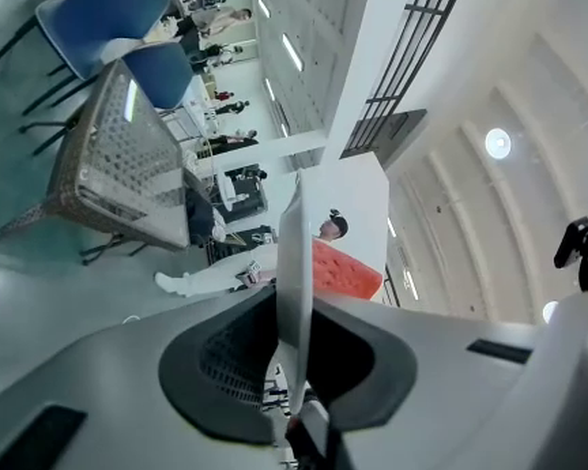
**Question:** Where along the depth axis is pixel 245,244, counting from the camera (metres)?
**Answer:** 3.02 m

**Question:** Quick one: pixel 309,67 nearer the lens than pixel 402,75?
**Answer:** no

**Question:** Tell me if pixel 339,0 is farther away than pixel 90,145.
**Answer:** yes

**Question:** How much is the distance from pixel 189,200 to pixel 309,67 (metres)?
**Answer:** 3.93 m

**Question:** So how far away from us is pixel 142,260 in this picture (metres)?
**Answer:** 1.37 m

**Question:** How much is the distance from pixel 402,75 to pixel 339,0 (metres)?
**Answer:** 1.36 m

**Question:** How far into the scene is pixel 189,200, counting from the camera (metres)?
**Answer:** 1.26 m

